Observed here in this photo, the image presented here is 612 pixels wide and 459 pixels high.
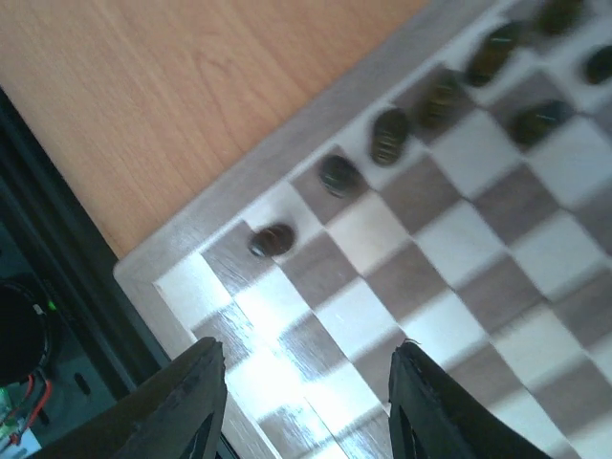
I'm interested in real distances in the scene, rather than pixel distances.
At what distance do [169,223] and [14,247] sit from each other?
131 mm

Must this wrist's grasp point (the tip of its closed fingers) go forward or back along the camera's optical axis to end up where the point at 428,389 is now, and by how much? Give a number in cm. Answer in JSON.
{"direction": "back", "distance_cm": 2.9}

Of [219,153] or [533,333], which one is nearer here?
[533,333]

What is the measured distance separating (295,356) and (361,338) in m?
0.036

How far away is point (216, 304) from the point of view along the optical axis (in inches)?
7.82

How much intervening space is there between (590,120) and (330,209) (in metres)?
0.121

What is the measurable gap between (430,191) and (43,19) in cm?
26.1

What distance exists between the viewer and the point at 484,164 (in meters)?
0.172

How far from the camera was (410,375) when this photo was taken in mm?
76

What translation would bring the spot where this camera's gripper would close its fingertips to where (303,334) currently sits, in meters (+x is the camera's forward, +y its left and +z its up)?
(0.095, 0.002, -0.020)

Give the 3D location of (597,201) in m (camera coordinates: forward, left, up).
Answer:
(0.164, -0.128, 0.012)

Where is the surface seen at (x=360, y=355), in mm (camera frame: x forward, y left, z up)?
(186, -27, -63)

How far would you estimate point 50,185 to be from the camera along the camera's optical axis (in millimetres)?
269

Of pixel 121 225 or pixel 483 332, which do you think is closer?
pixel 483 332

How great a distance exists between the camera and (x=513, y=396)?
0.174 meters

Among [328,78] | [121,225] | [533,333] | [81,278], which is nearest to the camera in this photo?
[533,333]

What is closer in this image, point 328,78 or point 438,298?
point 438,298

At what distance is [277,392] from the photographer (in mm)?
194

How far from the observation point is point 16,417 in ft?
0.801

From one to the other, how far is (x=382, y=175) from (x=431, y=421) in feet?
0.430

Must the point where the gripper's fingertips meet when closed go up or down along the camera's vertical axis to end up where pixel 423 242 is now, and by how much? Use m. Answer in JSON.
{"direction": "up", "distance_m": 0.027}

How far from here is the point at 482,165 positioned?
17.2 centimetres

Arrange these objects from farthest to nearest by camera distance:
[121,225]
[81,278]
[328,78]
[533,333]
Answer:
[81,278]
[121,225]
[328,78]
[533,333]

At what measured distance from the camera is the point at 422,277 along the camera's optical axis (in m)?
0.179

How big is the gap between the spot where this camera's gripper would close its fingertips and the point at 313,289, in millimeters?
94

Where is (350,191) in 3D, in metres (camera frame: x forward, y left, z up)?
(0.182, -0.021, 0.018)
